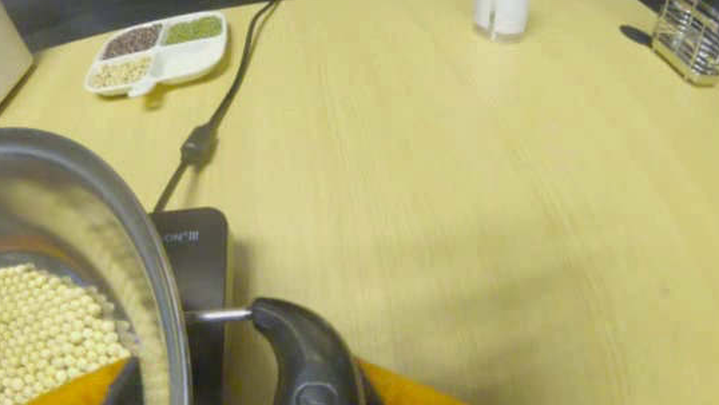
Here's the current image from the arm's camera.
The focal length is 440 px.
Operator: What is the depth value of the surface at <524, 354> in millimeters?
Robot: 214
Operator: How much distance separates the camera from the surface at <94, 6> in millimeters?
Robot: 445
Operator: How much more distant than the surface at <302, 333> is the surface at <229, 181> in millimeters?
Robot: 170
